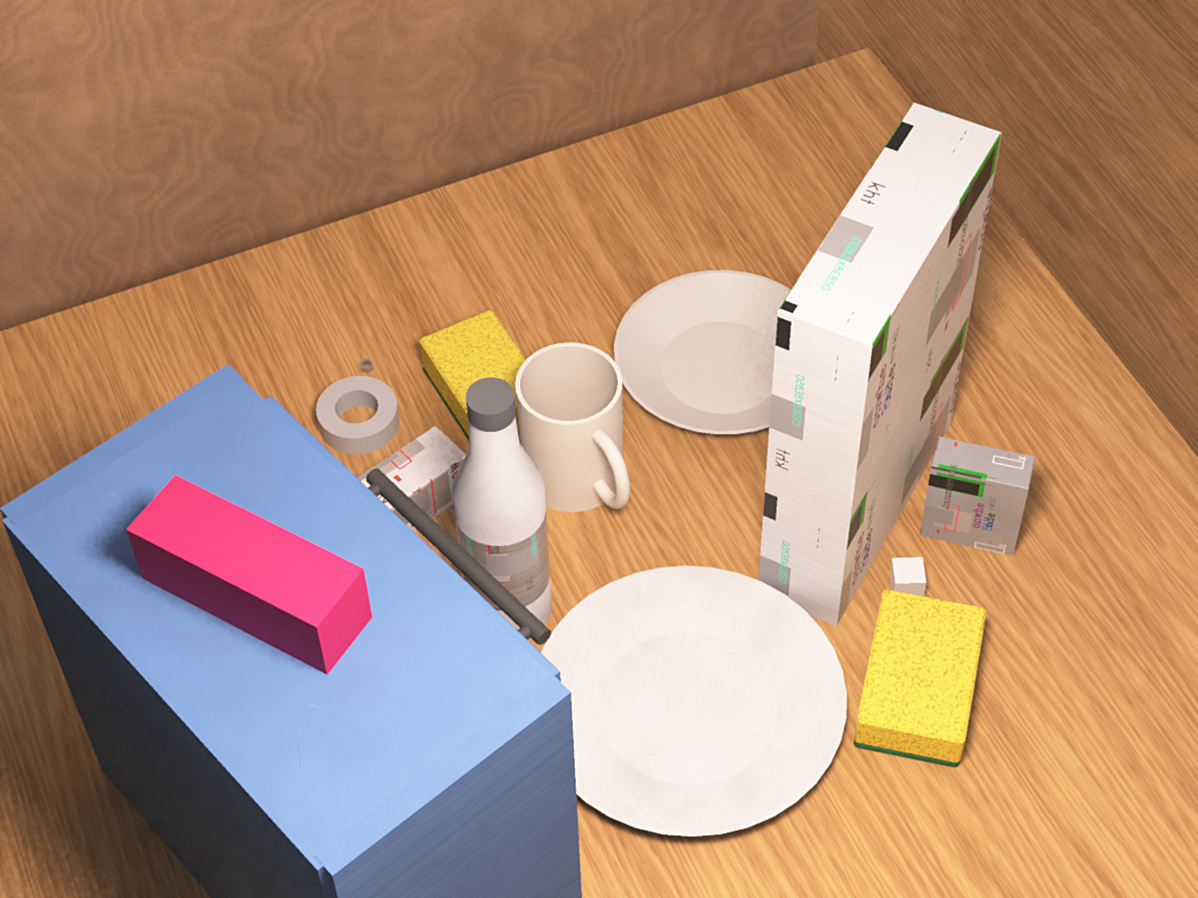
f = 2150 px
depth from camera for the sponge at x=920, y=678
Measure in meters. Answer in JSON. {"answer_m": 1.41}
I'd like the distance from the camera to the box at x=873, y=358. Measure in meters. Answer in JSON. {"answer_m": 1.26}
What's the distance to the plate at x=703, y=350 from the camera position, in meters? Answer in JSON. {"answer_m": 1.63}
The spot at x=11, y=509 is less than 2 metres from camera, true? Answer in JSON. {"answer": true}
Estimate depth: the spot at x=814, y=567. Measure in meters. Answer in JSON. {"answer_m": 1.44}
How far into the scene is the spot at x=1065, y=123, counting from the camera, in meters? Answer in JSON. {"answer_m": 2.84}
